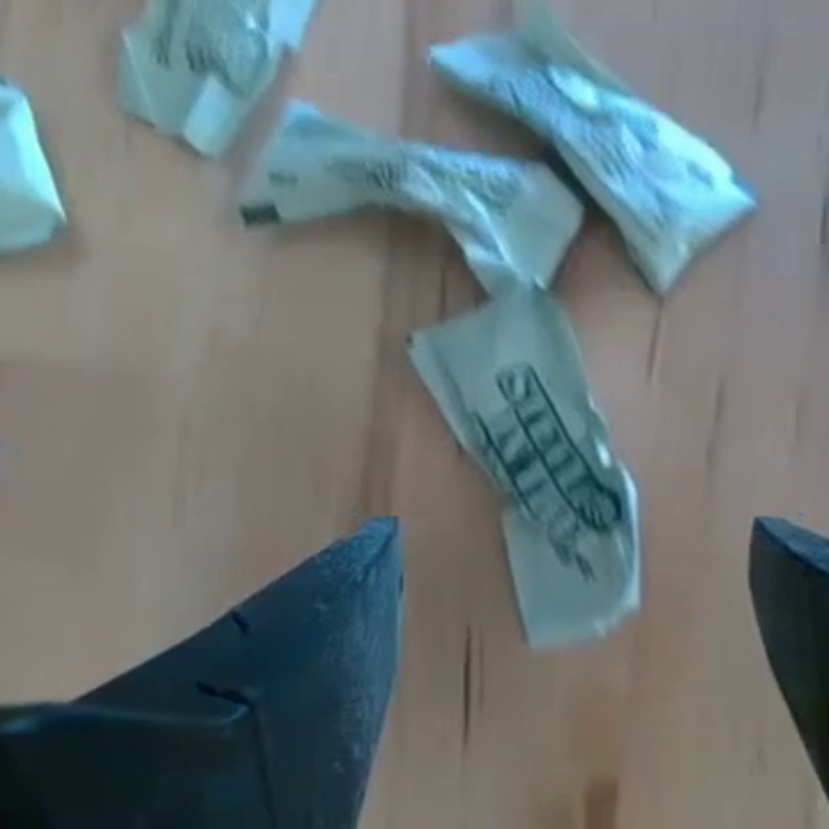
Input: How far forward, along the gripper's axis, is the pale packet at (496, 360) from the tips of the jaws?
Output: approx. 2.4 cm
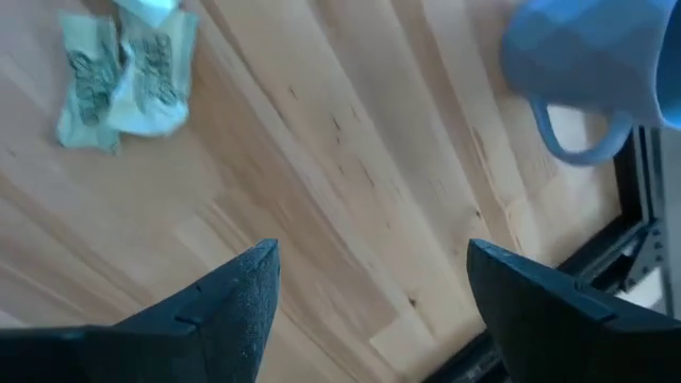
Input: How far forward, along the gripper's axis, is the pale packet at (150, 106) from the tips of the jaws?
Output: approx. 7.5 cm
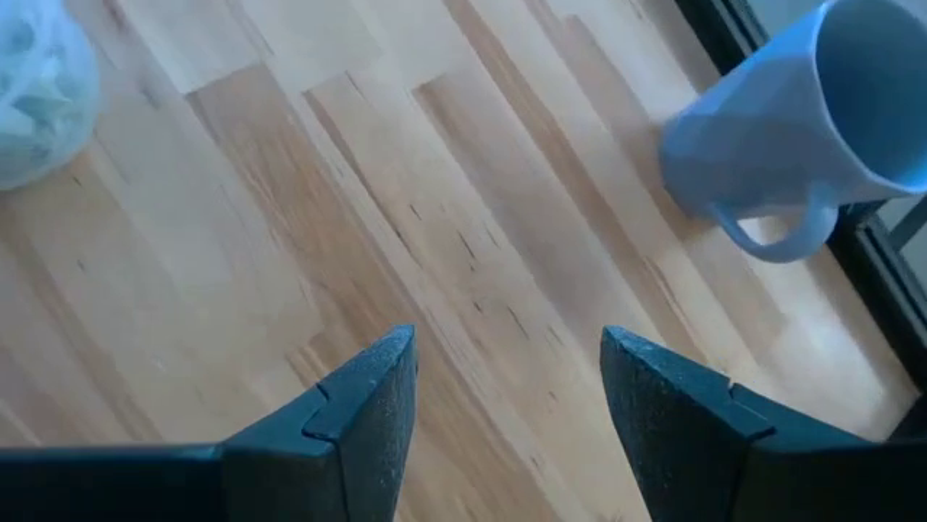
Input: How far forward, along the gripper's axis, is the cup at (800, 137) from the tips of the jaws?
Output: approx. 9.6 cm
